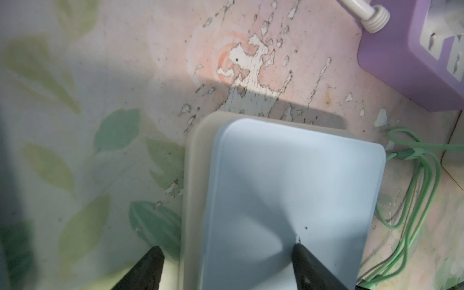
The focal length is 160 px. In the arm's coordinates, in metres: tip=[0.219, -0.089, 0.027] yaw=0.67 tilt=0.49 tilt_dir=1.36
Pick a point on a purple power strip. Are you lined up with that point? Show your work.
Purple power strip: pixel (394, 56)
Going straight down, the gripper lands at: (227, 247)
Error right in the image: about 0.131 m
Error up in the image: about 0.113 m
Image right, in the arm's axes = (cos(yaw), sin(yaw)) = (cos(0.67), sin(0.67)) = (0.784, 0.621)
Image up, in the arm's axes = (-sin(yaw), cos(yaw)) = (-0.621, 0.784)
Move = error right * image right + error up * image up = 0.131 * (0.784, 0.621) + 0.113 * (-0.621, 0.784) = (0.033, 0.170) m
New position = tip + move = (0.219, -0.089) + (0.033, 0.170) = (0.252, 0.081) m
Length of the move = sqrt(0.033^2 + 0.170^2) = 0.173 m
Lined up (within 0.02 m)? 0.173 >= 0.02, so no
